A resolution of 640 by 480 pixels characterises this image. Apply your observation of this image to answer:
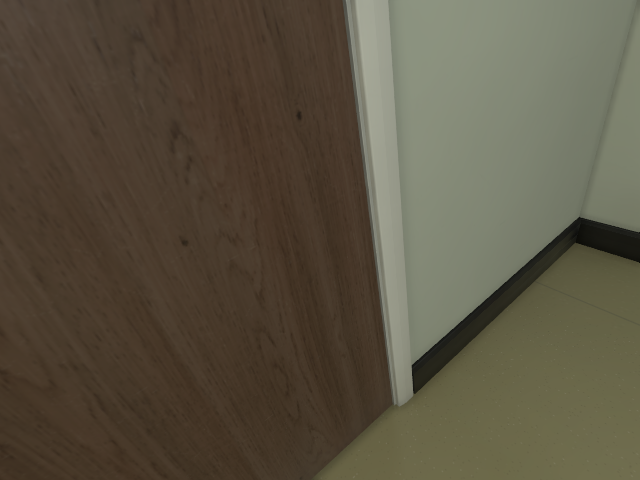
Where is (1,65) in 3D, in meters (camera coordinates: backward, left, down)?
(-0.253, 0.243, -0.133)

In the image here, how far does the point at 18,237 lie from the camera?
0.295 meters

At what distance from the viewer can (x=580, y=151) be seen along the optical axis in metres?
0.988

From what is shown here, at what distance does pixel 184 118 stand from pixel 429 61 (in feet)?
1.242

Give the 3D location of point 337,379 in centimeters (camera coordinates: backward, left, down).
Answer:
(-66.6, -3.5, 28.0)

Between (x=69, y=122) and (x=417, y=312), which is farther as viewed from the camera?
(x=417, y=312)

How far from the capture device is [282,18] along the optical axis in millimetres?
361

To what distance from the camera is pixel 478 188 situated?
722 millimetres

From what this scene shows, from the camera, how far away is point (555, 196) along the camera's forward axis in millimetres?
998

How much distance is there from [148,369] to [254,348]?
14.7 cm

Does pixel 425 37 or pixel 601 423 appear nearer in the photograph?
pixel 425 37

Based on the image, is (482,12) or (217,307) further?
(482,12)

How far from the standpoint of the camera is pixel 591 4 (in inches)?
28.65

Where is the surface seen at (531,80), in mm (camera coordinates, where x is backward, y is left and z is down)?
(-694, -442, -333)

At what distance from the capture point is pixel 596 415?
0.752 meters

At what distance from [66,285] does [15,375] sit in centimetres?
10.4

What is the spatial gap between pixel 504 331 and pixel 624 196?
1.964ft

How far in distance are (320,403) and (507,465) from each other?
428mm

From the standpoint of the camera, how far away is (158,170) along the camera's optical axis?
34.2cm

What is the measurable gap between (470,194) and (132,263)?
64.4cm

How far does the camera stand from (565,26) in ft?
2.288

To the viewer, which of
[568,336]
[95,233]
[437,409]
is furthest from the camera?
[568,336]

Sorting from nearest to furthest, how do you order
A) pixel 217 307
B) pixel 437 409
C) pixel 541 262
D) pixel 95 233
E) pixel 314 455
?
1. pixel 95 233
2. pixel 217 307
3. pixel 314 455
4. pixel 437 409
5. pixel 541 262
